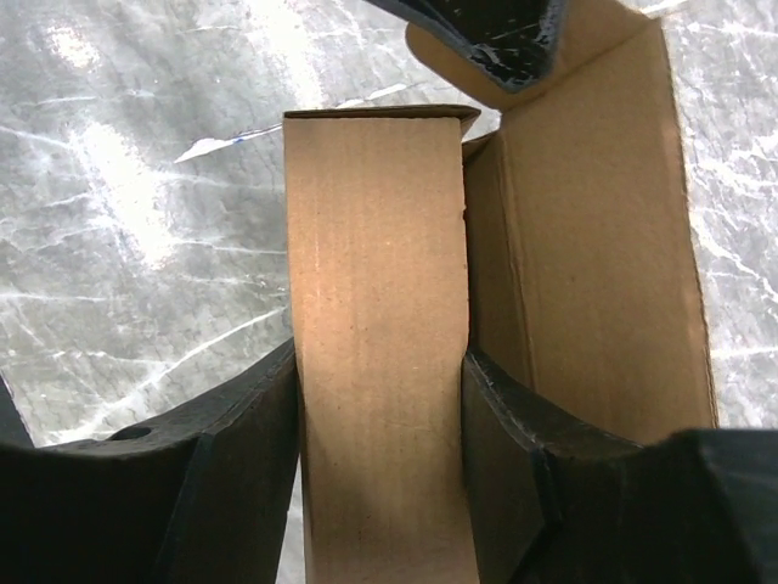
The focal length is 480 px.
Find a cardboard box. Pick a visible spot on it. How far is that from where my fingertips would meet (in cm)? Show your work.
Where the fingertips would meet: pixel (380, 348), depth ≈ 14.9 cm
Cardboard box: pixel (587, 298), depth ≈ 11.2 cm
Ahead = object depth - fingertip depth = 11.2 - 14.9 = -3.7 cm
Right of the fingertips ≈ 5.0 cm
Down from the fingertips ≈ -1.6 cm
Straight-line distance = √(ahead² + right² + down²) = √((-3.7)² + 5.0² + (-1.6)²) = 6.4 cm
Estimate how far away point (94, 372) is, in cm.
21.0
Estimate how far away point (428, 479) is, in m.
0.124
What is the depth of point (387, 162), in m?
0.123
